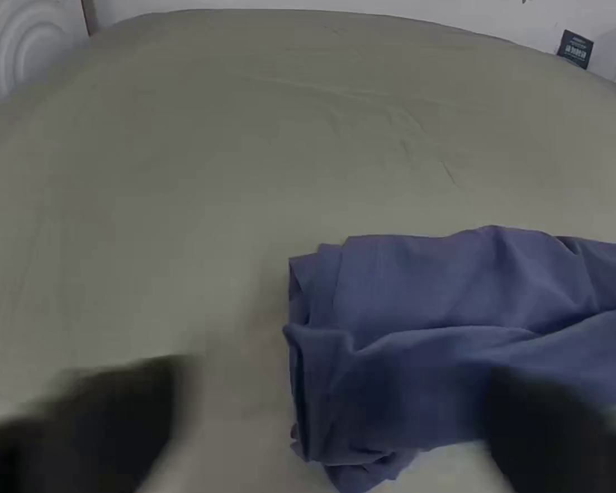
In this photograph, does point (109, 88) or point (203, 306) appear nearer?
point (203, 306)

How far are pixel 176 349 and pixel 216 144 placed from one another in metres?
0.206

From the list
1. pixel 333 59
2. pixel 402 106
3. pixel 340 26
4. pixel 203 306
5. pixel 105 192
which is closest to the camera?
pixel 203 306

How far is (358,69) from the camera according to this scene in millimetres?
436

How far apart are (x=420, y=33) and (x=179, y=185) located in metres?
0.766

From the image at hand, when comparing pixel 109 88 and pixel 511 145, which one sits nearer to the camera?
pixel 511 145

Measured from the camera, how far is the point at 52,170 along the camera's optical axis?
277mm

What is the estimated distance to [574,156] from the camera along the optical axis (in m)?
0.315

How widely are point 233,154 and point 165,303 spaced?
159 mm

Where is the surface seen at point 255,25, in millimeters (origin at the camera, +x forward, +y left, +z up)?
(648, 140, 539)

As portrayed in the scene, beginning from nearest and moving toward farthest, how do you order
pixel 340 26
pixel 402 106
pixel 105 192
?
pixel 105 192 → pixel 402 106 → pixel 340 26

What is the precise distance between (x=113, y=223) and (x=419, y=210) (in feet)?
0.827

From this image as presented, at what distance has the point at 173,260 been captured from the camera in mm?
211

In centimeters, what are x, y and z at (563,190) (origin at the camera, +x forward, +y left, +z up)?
(26.8, -27.9, 5.7)

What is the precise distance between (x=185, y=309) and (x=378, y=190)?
0.578ft

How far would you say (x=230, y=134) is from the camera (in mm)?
310

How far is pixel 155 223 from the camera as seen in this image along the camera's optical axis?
0.233m

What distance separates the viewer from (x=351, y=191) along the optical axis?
258mm

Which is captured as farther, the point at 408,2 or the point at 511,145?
the point at 408,2

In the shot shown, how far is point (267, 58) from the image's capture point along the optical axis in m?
0.462

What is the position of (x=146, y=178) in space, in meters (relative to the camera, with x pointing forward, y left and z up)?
(0.268, 0.152, 0.061)

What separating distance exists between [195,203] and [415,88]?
1.138 ft

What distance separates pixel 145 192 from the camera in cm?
25.7
